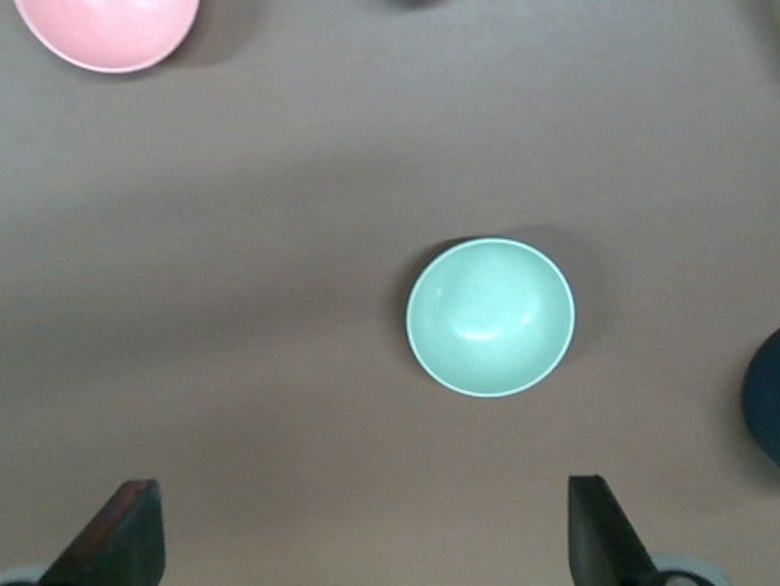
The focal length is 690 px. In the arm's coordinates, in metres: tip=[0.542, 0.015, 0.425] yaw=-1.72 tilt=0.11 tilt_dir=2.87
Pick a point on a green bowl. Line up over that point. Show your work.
Green bowl: pixel (489, 322)
Going straight down, the gripper lands at: (401, 191)
Gap right in the picture ≈ 0.075 m
Gap up in the picture ≈ -0.118 m
Picture right, in the arm's axes = (cos(yaw), sin(yaw)) = (cos(-1.72), sin(-1.72)) = (-0.149, -0.989)
Picture up, in the arm's axes = (-sin(yaw), cos(yaw)) = (0.989, -0.149)
Move = gap right × picture right + gap up × picture up = 0.075 × (-0.149, -0.989) + (-0.118) × (0.989, -0.149) = (-0.128, -0.057) m
Target = tip + move = (0.542, 0.015) + (-0.128, -0.057) = (0.414, -0.042) m
Distance to move = √((-0.128)² + (-0.057)²) = 0.140 m
Lined up to begin with (within 0.02 m)? 0.140 ≥ 0.02, so no
